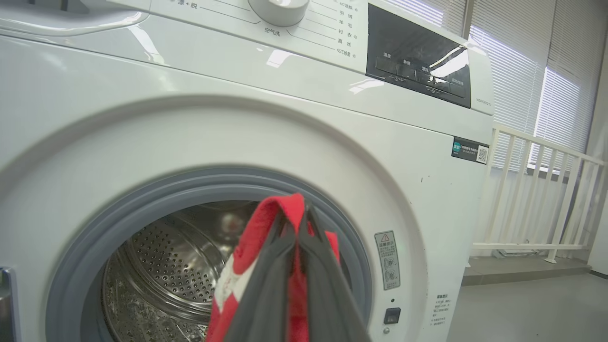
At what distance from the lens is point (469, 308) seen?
1165mm

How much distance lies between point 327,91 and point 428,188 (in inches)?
6.76

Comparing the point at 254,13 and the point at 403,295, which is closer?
the point at 254,13

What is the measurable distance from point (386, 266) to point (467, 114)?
8.73 inches

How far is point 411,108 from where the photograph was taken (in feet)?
0.898

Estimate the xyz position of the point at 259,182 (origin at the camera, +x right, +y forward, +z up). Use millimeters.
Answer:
(-45, 247, -20)

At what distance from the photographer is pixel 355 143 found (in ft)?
0.849

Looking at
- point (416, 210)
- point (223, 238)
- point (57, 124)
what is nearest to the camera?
point (57, 124)

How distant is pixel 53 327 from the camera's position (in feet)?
0.693

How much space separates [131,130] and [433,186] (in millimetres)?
335

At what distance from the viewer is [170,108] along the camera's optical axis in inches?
8.56

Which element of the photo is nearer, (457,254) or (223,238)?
(457,254)

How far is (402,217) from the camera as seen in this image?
0.965ft

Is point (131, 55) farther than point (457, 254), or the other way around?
point (457, 254)

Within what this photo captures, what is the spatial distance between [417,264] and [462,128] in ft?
0.610

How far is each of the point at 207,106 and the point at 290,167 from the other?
0.104m

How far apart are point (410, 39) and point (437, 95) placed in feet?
0.247

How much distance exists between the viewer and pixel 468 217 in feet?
1.000

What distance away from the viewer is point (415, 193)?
0.923 ft

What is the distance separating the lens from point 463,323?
1.057m

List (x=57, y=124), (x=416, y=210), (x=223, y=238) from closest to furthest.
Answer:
(x=57, y=124) → (x=416, y=210) → (x=223, y=238)

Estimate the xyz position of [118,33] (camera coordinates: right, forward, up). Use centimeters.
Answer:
(-15.9, 19.6, 11.2)

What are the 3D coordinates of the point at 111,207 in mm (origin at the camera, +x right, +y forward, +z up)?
(-183, 221, -43)
